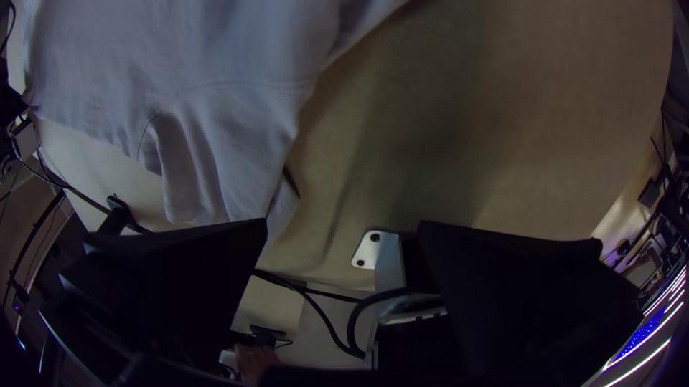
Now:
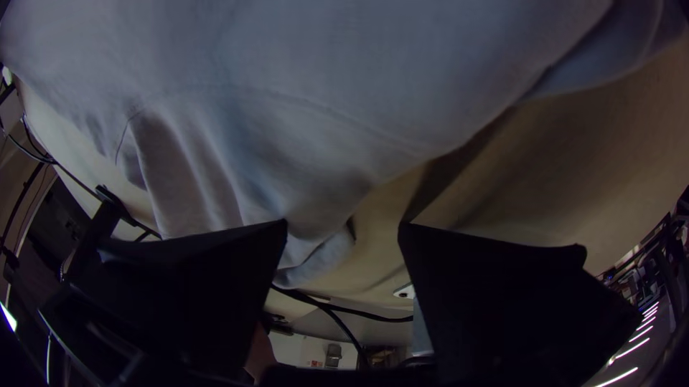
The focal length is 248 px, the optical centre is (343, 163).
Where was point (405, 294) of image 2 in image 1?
[362, 262]
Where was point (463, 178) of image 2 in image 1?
[332, 112]
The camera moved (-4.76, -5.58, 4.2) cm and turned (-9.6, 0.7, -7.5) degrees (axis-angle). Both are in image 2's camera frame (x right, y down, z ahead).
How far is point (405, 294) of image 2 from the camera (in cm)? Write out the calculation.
In image 1: (362, 262)
Lens distortion: too large to triangulate
Estimated depth ≈ 18.1 cm
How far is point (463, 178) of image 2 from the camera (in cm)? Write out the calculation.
In image 1: (332, 112)
Lens distortion: too large to triangulate
Estimated depth ≈ 8.5 cm
